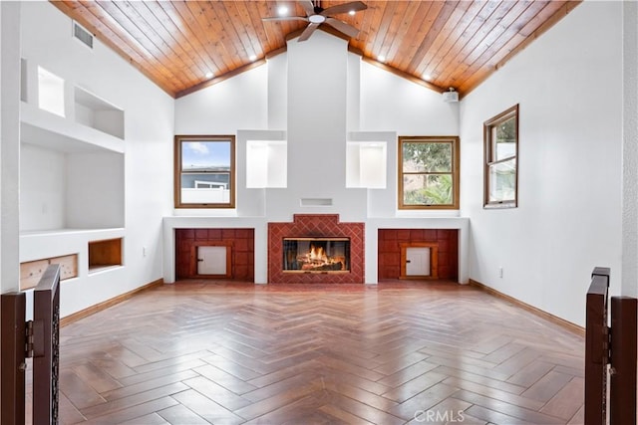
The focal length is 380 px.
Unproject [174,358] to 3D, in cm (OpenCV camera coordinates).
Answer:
(-98, 100, 260)

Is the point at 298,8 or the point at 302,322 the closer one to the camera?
the point at 302,322

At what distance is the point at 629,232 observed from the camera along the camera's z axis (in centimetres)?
91

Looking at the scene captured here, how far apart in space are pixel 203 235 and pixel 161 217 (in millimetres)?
716

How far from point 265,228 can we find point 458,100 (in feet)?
11.8

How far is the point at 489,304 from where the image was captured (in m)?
4.29

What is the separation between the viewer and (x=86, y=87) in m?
3.79

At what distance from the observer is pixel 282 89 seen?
6.04 meters

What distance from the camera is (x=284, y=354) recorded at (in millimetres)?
2662

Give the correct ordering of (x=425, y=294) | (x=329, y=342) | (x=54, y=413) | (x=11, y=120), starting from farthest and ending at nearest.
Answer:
(x=425, y=294) > (x=329, y=342) > (x=54, y=413) > (x=11, y=120)

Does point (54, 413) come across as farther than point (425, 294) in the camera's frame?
No

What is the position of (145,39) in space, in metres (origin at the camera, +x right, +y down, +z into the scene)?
(-1.98, -1.97, 4.34)

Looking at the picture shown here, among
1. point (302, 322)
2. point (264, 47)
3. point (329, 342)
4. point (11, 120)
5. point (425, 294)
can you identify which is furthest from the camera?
point (264, 47)

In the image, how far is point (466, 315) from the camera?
3.81m

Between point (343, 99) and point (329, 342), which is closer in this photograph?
point (329, 342)

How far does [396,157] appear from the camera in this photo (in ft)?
19.1

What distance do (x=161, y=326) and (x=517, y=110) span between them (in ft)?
13.9

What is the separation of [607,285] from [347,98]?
530 centimetres

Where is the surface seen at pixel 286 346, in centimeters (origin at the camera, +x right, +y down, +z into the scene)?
(-24, 99, 282)

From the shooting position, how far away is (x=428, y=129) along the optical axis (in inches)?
240

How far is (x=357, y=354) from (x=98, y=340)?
202 centimetres

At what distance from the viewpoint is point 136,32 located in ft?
13.7

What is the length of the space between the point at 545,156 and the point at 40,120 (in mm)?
4456
